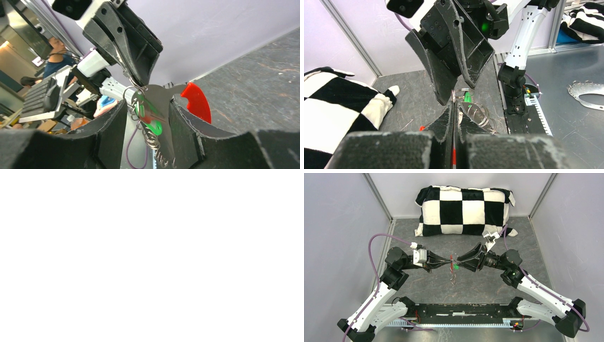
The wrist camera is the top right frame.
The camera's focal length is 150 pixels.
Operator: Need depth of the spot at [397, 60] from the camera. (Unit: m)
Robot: 0.911
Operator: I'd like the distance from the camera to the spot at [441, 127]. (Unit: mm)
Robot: 85
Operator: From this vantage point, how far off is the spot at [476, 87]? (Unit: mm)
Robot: 697
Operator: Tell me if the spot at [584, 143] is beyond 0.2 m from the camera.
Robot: Yes.
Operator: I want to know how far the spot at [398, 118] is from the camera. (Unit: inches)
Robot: 26.0
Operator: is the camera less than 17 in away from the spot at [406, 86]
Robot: No.
